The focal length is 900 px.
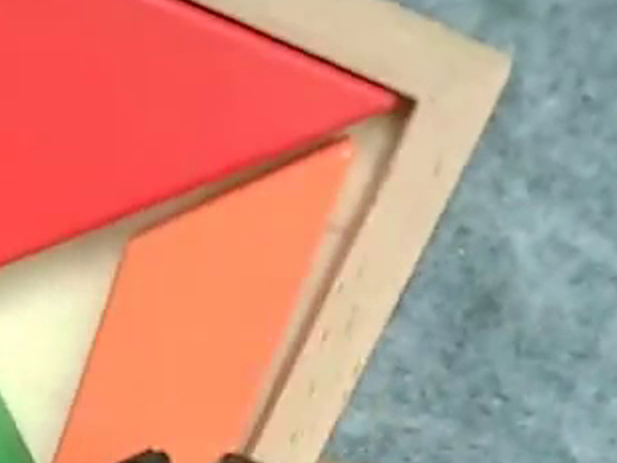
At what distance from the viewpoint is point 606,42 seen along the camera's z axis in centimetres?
13.5

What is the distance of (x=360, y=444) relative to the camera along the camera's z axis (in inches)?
5.67

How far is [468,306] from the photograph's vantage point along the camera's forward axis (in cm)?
14.1

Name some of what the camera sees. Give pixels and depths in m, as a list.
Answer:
- tray [448, 92]: 0.125 m
- orange parallelogram [208, 320]: 0.130 m

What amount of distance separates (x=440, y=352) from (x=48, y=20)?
75mm

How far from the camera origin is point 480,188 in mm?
138

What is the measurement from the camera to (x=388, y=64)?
4.88 inches

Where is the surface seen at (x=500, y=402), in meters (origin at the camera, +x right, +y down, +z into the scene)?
(0.030, 0.027, 0.144)

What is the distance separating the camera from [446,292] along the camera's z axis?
5.52 inches

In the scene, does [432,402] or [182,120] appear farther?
[432,402]

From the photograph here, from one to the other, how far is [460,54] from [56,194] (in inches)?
2.27

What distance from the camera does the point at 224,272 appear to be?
12.9 centimetres

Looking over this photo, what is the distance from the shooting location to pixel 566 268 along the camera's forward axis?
140 millimetres

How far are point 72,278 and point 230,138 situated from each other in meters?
0.033

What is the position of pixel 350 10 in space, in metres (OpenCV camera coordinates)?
(0.005, -0.029, 0.122)

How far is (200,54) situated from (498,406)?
0.234ft
